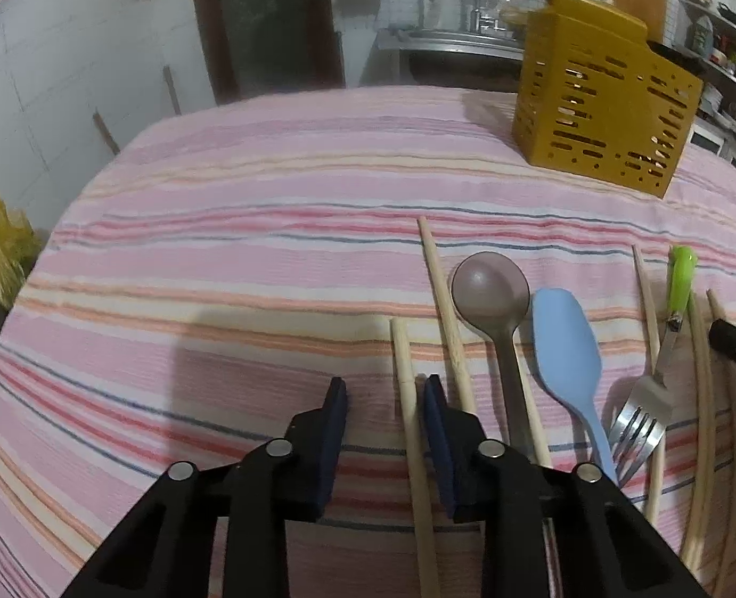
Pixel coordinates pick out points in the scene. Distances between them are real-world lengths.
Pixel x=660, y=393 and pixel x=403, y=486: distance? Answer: 11.6 cm
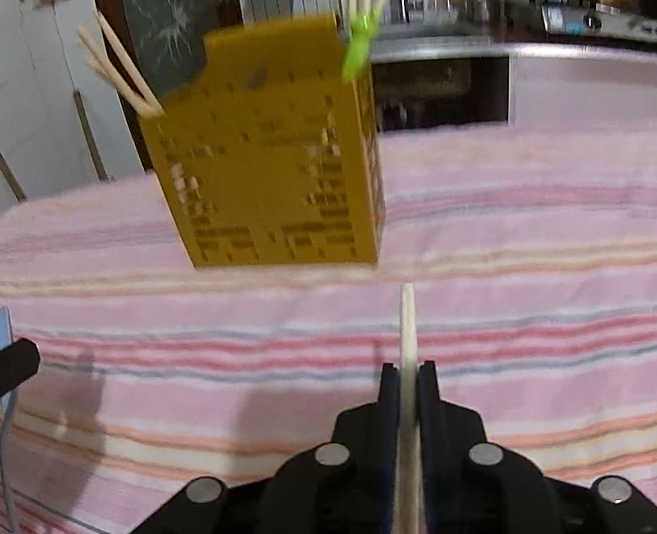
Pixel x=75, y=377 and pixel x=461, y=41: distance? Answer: 100.1 cm
